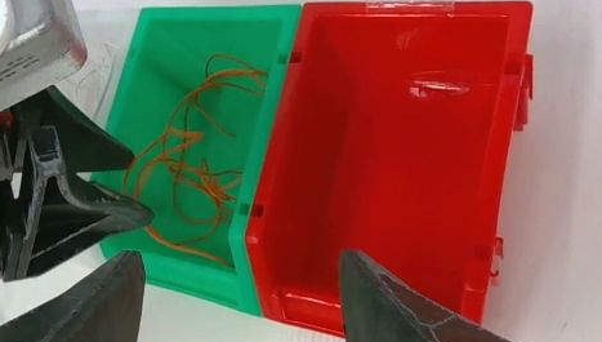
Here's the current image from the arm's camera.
Between the spot at pixel column 169, row 303 and the spot at pixel column 57, row 223, which is nearer the lens? Tell me briefly.
Answer:
The spot at pixel column 57, row 223 is closer to the camera.
Tell me the distance between the spot at pixel column 169, row 303 and the spot at pixel column 219, row 161. Tell me briefly.
Answer:
Around 10.9 cm, point to point.
How far away from the viewer does the spot at pixel column 219, row 161 sit? Tell me briefly.
Answer:
That's 40.5 cm.
Of the spot at pixel column 249, row 17 and the spot at pixel column 75, row 263, which has the smaller depth? Tell me briefly.
Answer:
That would be the spot at pixel column 249, row 17.
Is the spot at pixel column 224, row 93 further away from the camera than the spot at pixel column 13, row 101?
Answer:
yes
